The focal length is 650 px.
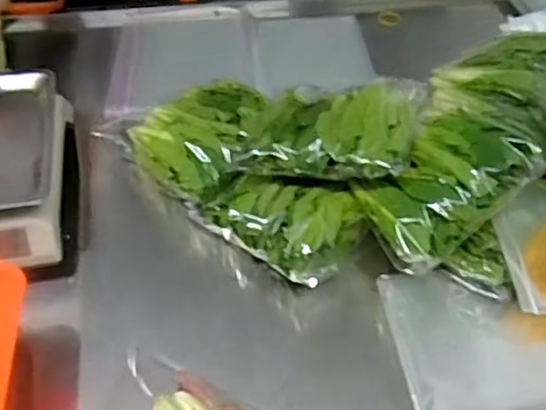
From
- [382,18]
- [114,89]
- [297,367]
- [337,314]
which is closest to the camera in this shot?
[297,367]

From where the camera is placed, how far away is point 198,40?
1.044 m

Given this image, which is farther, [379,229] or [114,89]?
[114,89]

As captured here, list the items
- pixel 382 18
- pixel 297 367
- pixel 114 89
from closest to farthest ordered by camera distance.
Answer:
pixel 297 367 → pixel 114 89 → pixel 382 18

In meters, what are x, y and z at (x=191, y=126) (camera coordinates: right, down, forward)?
(-0.101, -0.099, 0.831)

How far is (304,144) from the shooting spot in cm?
71.5

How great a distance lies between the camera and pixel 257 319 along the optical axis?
0.734 m

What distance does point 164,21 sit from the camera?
3.639 feet

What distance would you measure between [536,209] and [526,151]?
90 millimetres

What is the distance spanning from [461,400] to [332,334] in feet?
0.545

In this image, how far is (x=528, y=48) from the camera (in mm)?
927

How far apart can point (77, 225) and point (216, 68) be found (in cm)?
31.9

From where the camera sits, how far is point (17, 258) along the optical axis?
709mm

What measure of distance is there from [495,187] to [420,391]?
23.0 centimetres

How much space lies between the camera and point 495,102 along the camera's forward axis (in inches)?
32.45

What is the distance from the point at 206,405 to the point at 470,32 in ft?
3.131

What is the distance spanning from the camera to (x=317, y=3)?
1242mm

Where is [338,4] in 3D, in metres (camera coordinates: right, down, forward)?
(0.129, -0.387, 1.245)

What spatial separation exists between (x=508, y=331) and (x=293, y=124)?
0.347m

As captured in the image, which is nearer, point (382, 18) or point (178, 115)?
point (178, 115)

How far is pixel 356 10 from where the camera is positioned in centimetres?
125.1

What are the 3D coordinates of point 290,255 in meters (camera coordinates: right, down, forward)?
(0.022, 0.055, 0.716)

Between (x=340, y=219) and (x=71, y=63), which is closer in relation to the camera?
(x=340, y=219)
